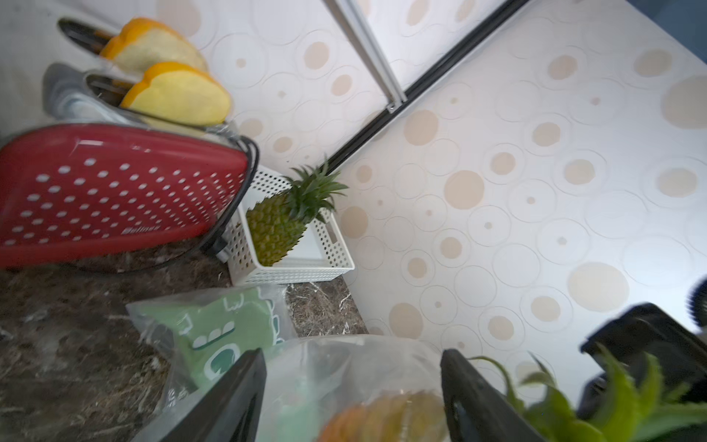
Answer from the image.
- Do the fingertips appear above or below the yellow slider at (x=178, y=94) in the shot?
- below
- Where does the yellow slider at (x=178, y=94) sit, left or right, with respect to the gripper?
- left
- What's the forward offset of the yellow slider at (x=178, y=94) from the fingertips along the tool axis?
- 235 mm
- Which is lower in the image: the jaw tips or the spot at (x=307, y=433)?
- the spot at (x=307, y=433)
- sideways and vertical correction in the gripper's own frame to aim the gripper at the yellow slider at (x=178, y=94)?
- left 187 mm and up 81 mm
